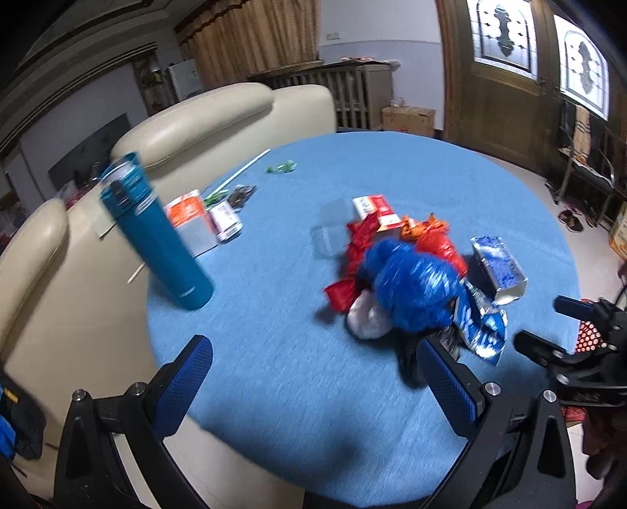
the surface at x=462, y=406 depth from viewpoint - 6.1 cm.
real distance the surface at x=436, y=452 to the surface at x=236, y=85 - 92.8 cm.
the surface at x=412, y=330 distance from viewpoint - 18.4 cm.
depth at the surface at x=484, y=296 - 22.3 cm.
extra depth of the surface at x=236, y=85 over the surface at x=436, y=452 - 41.8 cm.
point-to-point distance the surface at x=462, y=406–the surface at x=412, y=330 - 12.8 cm.
